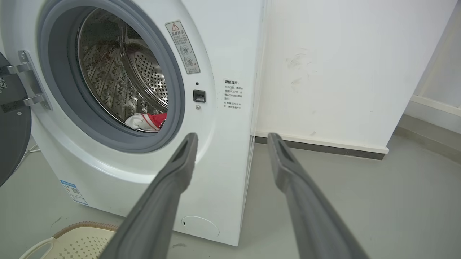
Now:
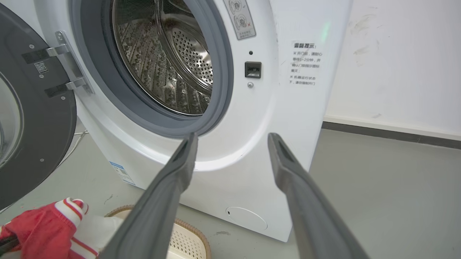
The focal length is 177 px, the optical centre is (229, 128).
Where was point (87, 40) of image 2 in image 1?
[51, 61]
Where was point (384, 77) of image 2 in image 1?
[315, 103]
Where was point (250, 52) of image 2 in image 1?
[196, 83]
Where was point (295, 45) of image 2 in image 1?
[225, 81]
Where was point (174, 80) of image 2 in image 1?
[135, 99]
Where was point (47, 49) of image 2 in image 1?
[8, 67]
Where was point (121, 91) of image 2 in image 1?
[80, 108]
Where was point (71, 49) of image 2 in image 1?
[33, 67]
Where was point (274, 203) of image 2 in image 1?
[223, 207]
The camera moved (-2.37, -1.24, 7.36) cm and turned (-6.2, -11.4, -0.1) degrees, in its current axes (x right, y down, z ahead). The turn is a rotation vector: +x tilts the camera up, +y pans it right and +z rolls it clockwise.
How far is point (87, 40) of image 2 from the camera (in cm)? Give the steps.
Same point in image 1: (51, 61)
Lens distortion: too large to triangulate
Depth by eye ≈ 34.7 cm
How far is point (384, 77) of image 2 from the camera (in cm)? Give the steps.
Same point in image 1: (315, 103)
Lens distortion: too large to triangulate
Depth by eye ≈ 65.6 cm
